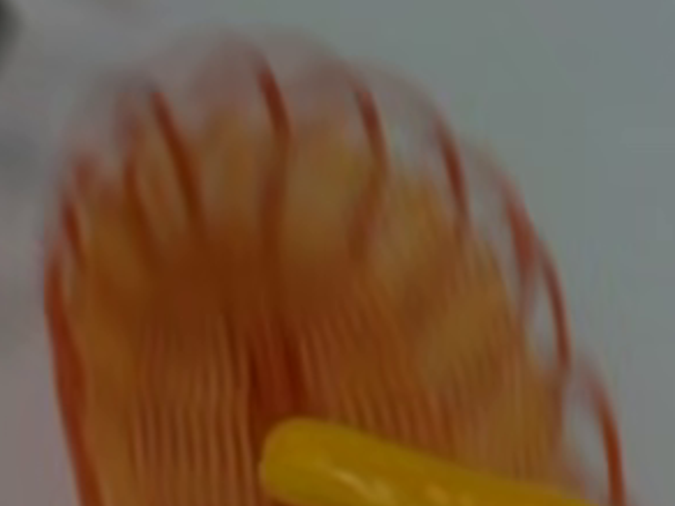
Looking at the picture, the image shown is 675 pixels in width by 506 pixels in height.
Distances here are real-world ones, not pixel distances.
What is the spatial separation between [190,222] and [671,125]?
163 mm

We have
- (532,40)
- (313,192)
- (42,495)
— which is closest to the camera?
(42,495)

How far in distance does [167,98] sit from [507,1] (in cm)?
12.4

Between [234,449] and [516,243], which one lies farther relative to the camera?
[516,243]

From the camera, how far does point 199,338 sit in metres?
0.339

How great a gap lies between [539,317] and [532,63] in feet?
0.313

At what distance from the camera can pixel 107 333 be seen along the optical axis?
0.331 metres

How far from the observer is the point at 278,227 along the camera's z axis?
36.2 centimetres

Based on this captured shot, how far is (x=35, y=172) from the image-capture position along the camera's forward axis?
36.2cm

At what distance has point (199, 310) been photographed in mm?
343

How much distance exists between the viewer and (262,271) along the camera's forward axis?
35.4 cm

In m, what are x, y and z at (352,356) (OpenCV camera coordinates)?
(0.004, 0.026, 0.346)

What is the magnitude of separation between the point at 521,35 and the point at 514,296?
4.03 inches

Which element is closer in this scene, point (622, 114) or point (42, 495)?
point (42, 495)

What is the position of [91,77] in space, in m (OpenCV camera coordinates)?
(-0.068, -0.048, 0.385)

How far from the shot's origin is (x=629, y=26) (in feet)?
1.488

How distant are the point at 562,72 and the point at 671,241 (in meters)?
0.066

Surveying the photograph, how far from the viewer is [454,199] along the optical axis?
390 mm

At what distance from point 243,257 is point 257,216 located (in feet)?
0.044

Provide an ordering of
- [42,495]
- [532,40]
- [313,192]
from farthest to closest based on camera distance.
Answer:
[532,40]
[313,192]
[42,495]

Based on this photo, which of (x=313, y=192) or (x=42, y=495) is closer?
(x=42, y=495)

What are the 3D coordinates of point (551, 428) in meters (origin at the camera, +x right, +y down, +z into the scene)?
(0.054, 0.044, 0.352)

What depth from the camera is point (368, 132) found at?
39.3 cm
